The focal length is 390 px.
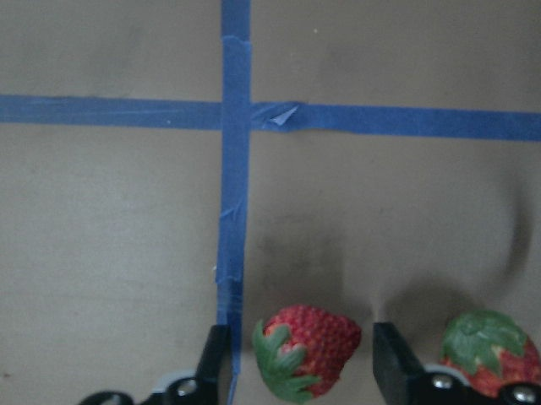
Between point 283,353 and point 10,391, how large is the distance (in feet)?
0.41

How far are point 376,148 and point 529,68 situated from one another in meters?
0.06

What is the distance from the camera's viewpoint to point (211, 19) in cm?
13.4

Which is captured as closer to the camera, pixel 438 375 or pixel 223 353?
pixel 438 375

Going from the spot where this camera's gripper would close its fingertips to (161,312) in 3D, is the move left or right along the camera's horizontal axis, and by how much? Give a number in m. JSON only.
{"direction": "left", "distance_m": 0.056}

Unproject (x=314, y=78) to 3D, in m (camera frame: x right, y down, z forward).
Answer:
(0.015, -0.044, 0.137)

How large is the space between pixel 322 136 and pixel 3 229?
126 millimetres

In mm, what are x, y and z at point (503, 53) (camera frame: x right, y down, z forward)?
(79, -51, 133)

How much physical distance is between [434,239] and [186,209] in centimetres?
9.3

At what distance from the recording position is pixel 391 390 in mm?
133

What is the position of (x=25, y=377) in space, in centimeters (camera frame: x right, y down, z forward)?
(-10.2, 7.3, 16.3)

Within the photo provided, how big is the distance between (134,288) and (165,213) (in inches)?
1.29

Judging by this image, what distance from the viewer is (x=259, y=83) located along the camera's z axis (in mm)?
138

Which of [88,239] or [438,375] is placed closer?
[438,375]

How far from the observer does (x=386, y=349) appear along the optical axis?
0.450ft

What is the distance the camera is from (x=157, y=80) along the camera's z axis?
0.454 feet

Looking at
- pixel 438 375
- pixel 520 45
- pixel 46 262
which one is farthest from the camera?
pixel 46 262

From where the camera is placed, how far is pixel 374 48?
0.13m

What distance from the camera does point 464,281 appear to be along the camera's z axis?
149 mm

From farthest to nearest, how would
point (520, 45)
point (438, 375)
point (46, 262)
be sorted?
1. point (46, 262)
2. point (520, 45)
3. point (438, 375)

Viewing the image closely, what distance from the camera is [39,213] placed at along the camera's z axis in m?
0.15

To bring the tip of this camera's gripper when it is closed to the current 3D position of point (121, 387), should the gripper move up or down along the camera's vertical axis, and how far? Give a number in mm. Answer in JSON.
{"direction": "down", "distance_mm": 19}

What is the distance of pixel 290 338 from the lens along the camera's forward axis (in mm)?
128

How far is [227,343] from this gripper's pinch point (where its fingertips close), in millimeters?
33

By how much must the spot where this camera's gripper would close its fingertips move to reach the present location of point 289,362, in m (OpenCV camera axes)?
(-0.007, -0.007, -0.035)
